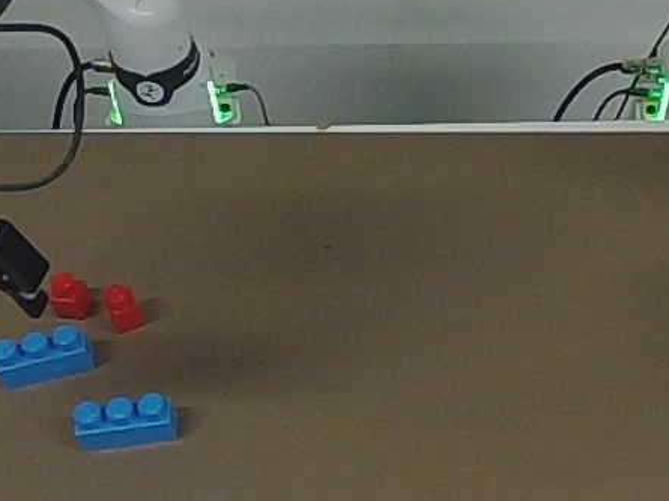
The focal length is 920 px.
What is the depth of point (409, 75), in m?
1.968
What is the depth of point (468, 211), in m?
1.167
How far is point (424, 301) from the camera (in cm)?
108.1
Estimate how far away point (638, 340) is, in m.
1.053
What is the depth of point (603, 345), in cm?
104.8
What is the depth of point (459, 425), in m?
0.989
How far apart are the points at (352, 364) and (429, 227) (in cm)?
21.7
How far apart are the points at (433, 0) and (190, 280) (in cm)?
97.2
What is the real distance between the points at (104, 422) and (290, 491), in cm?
20.1
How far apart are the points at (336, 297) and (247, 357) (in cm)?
12.5
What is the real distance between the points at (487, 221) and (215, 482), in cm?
45.4
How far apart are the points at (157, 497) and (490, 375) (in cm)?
37.2
